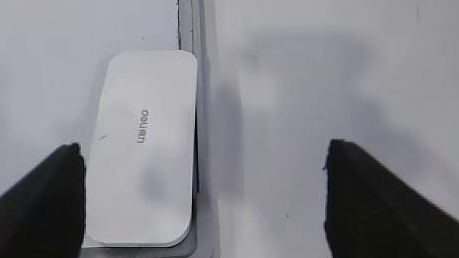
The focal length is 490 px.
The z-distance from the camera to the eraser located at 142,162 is 27.9 cm.
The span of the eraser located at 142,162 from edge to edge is 6.0 cm.
